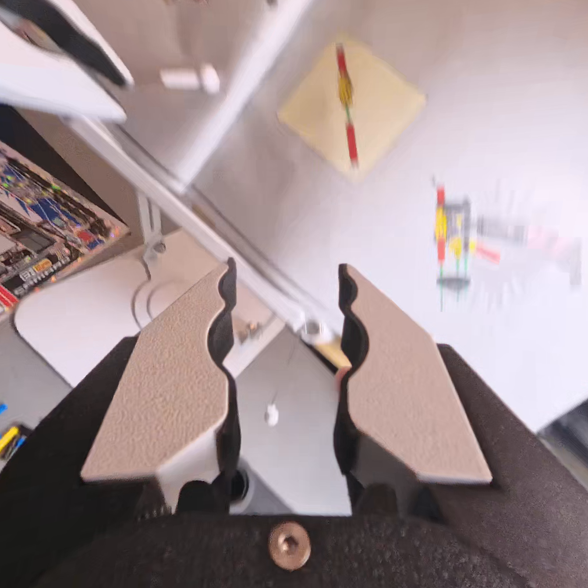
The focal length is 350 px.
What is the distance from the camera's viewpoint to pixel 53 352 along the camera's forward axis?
10.75 inches

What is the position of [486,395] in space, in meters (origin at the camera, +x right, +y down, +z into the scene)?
(0.042, 0.022, 0.078)

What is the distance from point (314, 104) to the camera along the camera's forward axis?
18.1 cm

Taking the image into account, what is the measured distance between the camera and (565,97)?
16.2 centimetres

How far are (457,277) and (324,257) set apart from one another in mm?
70

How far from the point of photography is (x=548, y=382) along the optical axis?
192 mm

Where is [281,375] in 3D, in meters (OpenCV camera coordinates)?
(-0.014, 0.087, 0.374)

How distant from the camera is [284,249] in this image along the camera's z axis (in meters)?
0.196

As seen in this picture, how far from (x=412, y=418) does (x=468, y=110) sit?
0.159 m

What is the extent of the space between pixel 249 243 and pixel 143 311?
0.585 ft

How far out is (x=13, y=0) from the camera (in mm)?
128

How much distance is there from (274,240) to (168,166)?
0.072 meters

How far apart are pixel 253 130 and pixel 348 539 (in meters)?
0.189

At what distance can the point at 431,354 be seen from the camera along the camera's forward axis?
88 mm

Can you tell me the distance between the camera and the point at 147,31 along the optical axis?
7.47 inches

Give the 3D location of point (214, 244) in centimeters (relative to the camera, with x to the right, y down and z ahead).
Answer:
(-4.5, -2.8, 19.8)

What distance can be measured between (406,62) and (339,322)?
13.2cm

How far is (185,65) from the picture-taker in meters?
0.186
